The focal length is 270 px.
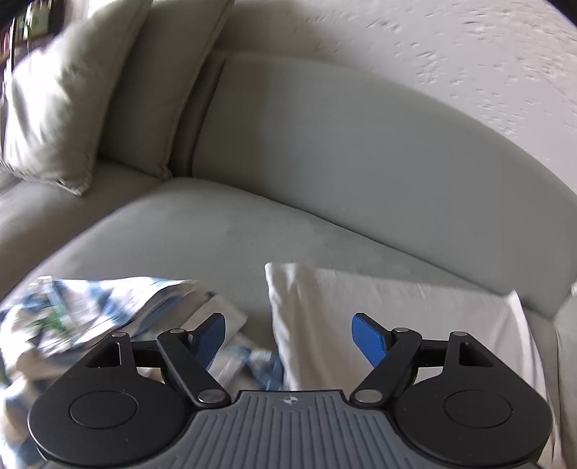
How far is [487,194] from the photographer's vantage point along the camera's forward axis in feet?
1.235

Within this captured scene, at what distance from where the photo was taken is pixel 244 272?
0.328 metres

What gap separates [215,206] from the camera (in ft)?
1.390

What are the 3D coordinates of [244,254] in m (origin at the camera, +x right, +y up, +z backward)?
(-0.063, -0.001, -0.352)

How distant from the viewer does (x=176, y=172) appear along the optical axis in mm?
547

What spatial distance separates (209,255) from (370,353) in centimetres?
27.1

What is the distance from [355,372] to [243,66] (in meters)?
0.583

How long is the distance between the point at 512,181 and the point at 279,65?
0.500 metres

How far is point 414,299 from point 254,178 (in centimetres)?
36.7

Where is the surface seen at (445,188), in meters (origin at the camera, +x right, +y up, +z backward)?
(0.267, 0.114, -0.403)

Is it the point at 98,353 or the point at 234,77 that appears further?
the point at 234,77

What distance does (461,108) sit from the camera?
1.363 feet

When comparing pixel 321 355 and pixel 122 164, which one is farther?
pixel 122 164

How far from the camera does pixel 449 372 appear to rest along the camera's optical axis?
0.064m

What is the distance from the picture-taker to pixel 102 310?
212mm

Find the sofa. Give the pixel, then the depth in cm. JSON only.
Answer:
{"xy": [324, 152], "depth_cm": 45.9}

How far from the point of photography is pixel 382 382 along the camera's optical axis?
0.066 m
